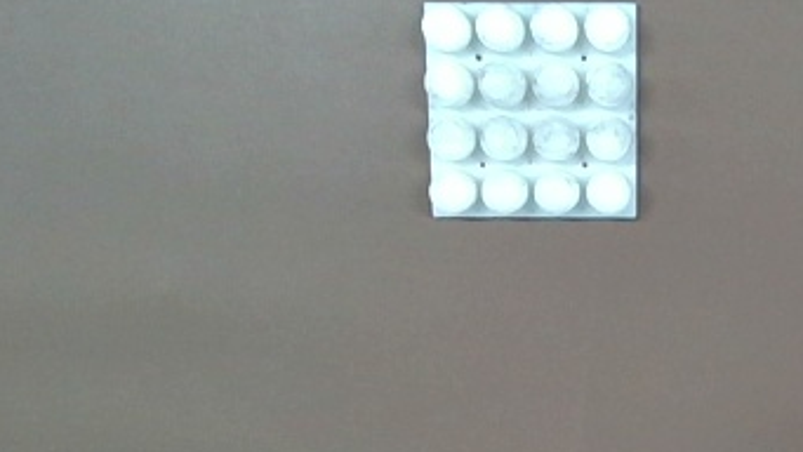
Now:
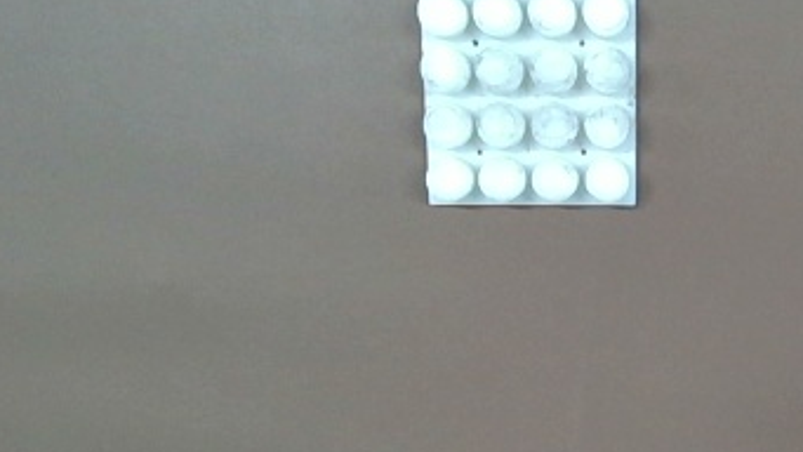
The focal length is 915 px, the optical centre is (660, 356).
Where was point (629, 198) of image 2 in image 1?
[630, 211]
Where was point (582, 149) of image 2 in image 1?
[584, 162]
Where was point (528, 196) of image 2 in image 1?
[530, 208]
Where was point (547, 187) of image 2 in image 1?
[549, 199]
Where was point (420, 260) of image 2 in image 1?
[423, 271]
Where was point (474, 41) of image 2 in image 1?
[477, 55]
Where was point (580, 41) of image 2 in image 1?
[582, 55]
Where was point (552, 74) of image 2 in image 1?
[554, 88]
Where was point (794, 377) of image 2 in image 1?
[794, 387]
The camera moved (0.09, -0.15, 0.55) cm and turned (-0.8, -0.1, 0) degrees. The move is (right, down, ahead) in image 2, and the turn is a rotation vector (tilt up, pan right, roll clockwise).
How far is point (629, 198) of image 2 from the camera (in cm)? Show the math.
In image 1: (630, 211)
Lens distortion: small
Without the rotation = (630, 211) rotated by (0.8, 0.1, 0) degrees = (632, 198)
Parallax in x = 632 - 629 = 3 px, too small to triangulate
Estimated depth ≈ 56.2 cm
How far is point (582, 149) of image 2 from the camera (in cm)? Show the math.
In image 1: (584, 162)
Lens distortion: small
Without the rotation = (584, 162) rotated by (0.8, 0.1, 0) degrees = (585, 149)
Parallax in x = 585 - 582 = 3 px, too small to triangulate
Estimated depth ≈ 55.7 cm
